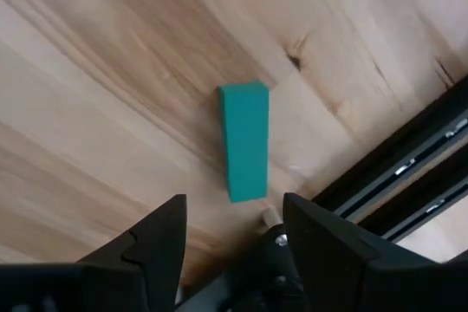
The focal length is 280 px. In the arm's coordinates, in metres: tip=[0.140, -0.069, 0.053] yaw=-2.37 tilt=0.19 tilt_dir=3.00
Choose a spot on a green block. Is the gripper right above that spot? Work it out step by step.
Green block: pixel (243, 96)
Where the gripper would land: (214, 132)
Error right in the image ≈ 0.013 m
Error up in the image ≈ 0.026 m
Image right, in the arm's axes = (cos(yaw), sin(yaw)) = (cos(-2.37), sin(-2.37)) = (-0.717, -0.697)
Image up, in the arm's axes = (-sin(yaw), cos(yaw)) = (0.697, -0.717)
Move = error right × image right + error up × image up = 0.013 × (-0.717, -0.697) + 0.026 × (0.697, -0.717) = (0.009, -0.028) m
Target = tip + move = (0.140, -0.069) + (0.009, -0.028) = (0.149, -0.097) m
Distance to move = √(0.009² + (-0.028)²) = 0.029 m
Lined up (within 0.02 m)? 0.029 ≥ 0.02, so no
